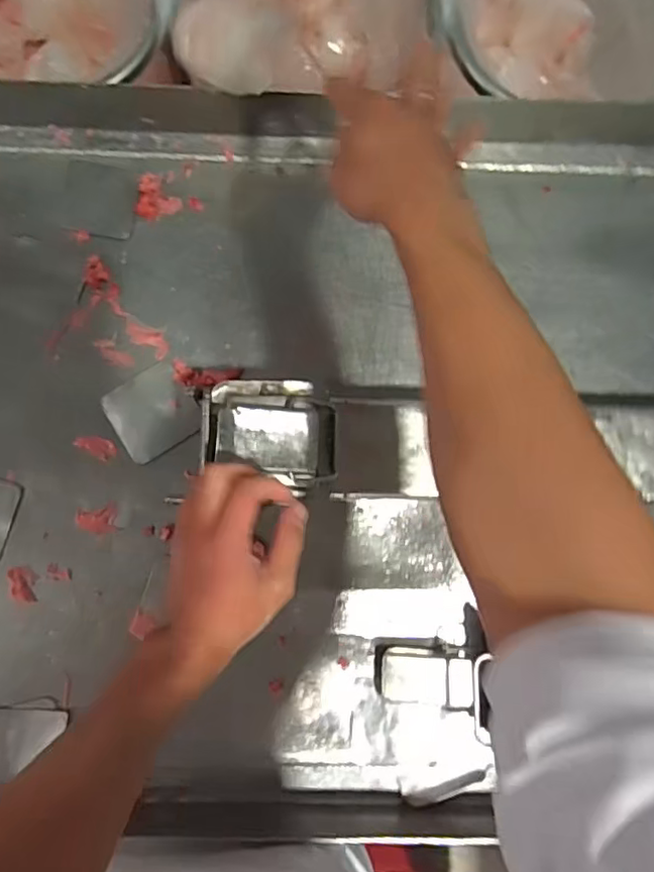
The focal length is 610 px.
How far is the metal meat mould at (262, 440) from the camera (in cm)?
52.3
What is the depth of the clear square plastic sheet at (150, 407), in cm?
65.4
